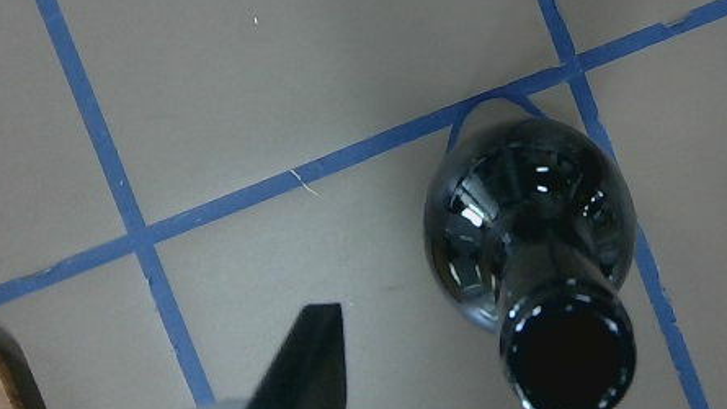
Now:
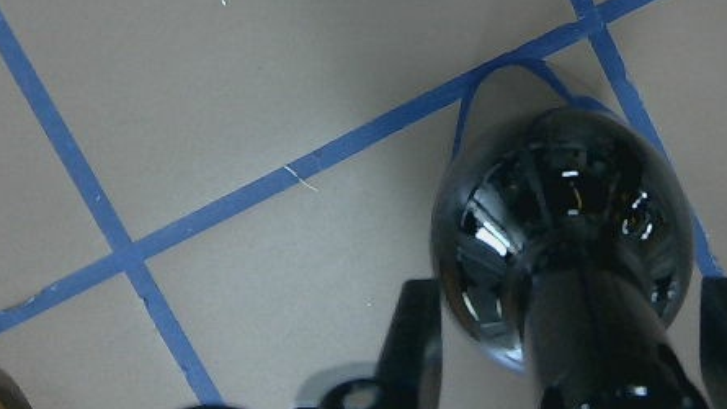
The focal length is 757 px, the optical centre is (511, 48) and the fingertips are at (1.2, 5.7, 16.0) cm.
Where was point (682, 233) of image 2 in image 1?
[626, 233]
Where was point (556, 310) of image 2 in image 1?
[525, 264]
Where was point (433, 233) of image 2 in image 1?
[425, 218]
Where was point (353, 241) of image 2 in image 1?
[344, 243]
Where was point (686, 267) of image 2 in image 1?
[626, 261]
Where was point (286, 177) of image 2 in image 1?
[291, 180]
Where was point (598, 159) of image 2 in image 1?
[566, 160]
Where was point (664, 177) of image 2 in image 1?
[619, 187]
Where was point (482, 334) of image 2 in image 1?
[464, 296]
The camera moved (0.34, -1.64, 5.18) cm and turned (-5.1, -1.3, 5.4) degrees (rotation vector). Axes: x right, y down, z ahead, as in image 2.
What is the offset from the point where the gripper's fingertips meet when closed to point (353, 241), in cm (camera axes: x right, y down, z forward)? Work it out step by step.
Same point in image 1: (344, 243)
Lens distortion: small
With the camera's turn undone = (344, 243) rotated by (5.1, 1.3, -5.4) degrees = (380, 186)
Disparity in y = 186 − 241 = -55 px
Pixels from centre = 186 − 48 = 138 px
Depth = (focal length × move down − pixels from centre × move ahead) ÷ disparity = (757 × (-1.64) − 138 × 5.18) ÷ (-55) = (-1241.48 − 714.84) ÷ (-55) = -1956.32 ÷ (-55) = 35.6 cm
Right of the camera = (x − centre x) × depth ÷ focal length = (353 − 511) × 35.6 ÷ 757 = -7.4 cm
Down from the camera = (y − centre y) × depth ÷ focal length = (241 − 48) × 35.6 ÷ 757 = 9.1 cm
Offset = (right, down, depth) − fingertips = (-7.4, 9.1, 35.6) − (1.2, 5.7, 16.0) = (-8.6, 3.4, 19.6) cm
Would closing now pinch that exact spot? no
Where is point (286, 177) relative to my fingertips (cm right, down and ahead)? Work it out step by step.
Same point in image 1: (291, 180)
Lens distortion: small
With the camera's turn undone = (291, 180) rotated by (5.1, 1.3, -5.4) degrees = (322, 130)
Disparity in y = 130 − 177 = -47 px
Pixels from centre = 130 − 48 = 82 px
Depth = (focal length × move down − pixels from centre × move ahead) ÷ disparity = (757 × (-1.64) − 82 × 5.18) ÷ (-47) = (-1241.48 − 424.76) ÷ (-47) = -1666.24 ÷ (-47) = 35.5 cm
Right of the camera = (x − centre x) × depth ÷ focal length = (286 − 511) × 35.5 ÷ 757 = -10.6 cm
Down from the camera = (y − centre y) × depth ÷ focal length = (177 − 48) × 35.5 ÷ 757 = 6.0 cm
Offset = (right, down, depth) − fingertips = (-10.6, 6.0, 35.5) − (1.2, 5.7, 16.0) = (-11.8, 0.3, 19.5) cm
Would closing now pinch that exact spot? no
